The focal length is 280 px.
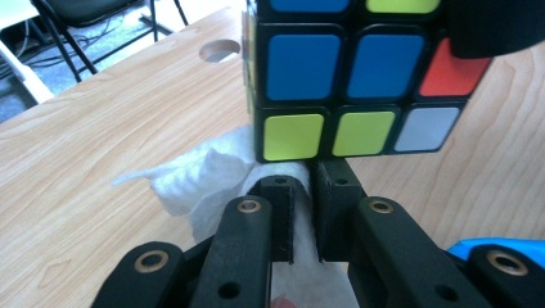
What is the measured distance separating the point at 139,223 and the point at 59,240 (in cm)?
5.6

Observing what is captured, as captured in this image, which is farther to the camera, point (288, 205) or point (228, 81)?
point (228, 81)

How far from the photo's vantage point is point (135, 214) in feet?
0.66

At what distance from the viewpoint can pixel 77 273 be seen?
0.18 m

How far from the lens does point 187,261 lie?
66 mm

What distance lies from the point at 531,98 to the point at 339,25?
0.29 metres

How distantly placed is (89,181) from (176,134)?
0.258 ft

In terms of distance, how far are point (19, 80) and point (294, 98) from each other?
1844mm

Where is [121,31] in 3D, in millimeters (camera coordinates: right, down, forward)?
(-894, -729, 1638)

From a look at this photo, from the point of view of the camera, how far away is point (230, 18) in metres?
0.38

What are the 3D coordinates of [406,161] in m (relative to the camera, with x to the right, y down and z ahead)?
(0.104, 0.005, 0.215)

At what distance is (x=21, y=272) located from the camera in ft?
0.60

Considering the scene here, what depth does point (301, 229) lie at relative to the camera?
8.5 cm

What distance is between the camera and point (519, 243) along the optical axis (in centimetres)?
8.9

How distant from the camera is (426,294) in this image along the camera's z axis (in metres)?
0.05

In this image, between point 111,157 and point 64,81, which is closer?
point 111,157

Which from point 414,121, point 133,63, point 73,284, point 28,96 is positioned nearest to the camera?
point 414,121

